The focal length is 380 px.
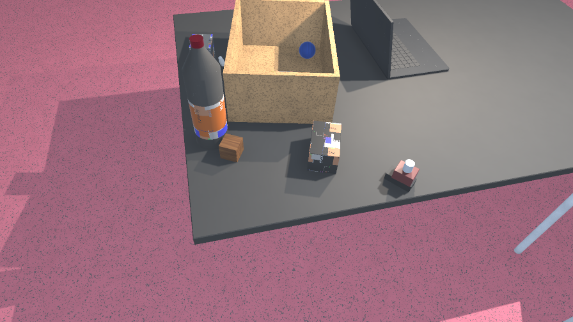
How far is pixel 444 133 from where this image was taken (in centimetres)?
110.0

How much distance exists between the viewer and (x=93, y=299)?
4.542 ft

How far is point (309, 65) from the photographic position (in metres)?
1.28

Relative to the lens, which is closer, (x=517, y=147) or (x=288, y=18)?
(x=517, y=147)

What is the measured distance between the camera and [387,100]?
1184 millimetres

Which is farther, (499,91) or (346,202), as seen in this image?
(499,91)

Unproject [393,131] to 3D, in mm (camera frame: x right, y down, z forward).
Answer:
(309, -86, 1098)

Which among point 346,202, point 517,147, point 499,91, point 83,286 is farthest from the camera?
point 83,286

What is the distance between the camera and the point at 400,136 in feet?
3.56

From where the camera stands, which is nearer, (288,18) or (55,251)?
(288,18)

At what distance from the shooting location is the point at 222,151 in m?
0.99

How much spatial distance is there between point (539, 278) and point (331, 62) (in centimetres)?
122.6

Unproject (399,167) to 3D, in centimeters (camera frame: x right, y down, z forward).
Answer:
(27.9, 1.7, 94.2)

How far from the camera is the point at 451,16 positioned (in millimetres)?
1534

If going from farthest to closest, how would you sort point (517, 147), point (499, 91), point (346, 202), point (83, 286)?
point (83, 286)
point (499, 91)
point (517, 147)
point (346, 202)

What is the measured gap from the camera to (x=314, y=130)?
3.253 ft

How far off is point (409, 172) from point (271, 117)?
1.337ft

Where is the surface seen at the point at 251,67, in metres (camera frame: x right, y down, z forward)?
(-0.116, -0.311, 1.265)

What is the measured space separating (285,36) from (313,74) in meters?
0.41

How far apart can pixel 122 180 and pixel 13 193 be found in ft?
1.50

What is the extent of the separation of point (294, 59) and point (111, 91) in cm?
130.2

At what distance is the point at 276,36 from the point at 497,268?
1.25 m

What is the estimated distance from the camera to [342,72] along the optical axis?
1.27m
